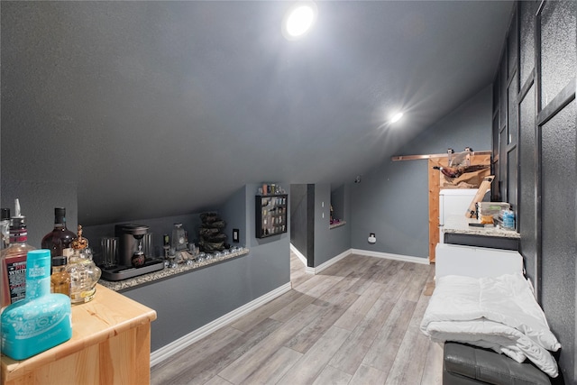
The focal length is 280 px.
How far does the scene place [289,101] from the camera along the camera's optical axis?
2.16m

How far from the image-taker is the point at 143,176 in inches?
77.2

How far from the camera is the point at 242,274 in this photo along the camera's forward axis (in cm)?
305

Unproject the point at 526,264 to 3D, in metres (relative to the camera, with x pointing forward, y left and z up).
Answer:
(2.13, -1.79, -0.54)

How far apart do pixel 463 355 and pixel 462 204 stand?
3292 millimetres

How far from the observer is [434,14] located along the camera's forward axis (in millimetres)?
2104

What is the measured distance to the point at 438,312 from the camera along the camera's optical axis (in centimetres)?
161

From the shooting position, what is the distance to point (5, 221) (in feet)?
3.12

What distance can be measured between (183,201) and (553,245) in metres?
2.60

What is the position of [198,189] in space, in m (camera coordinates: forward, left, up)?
(2.57, 0.82, 0.02)

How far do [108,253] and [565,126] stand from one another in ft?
9.45

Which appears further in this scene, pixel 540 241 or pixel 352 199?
pixel 352 199

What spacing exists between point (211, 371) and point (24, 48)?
2208 mm

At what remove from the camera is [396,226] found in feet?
17.2

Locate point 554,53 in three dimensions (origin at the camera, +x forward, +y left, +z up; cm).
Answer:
(138, -131, 68)

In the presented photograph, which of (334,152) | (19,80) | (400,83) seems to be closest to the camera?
(19,80)

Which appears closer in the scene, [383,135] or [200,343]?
[200,343]

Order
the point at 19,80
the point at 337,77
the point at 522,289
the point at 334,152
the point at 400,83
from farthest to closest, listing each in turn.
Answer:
the point at 334,152, the point at 400,83, the point at 337,77, the point at 522,289, the point at 19,80

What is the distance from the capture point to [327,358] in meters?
2.31

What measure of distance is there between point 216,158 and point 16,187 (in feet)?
3.90

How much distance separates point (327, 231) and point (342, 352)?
256 centimetres

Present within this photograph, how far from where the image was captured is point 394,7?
6.15 feet

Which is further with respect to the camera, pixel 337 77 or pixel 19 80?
pixel 337 77
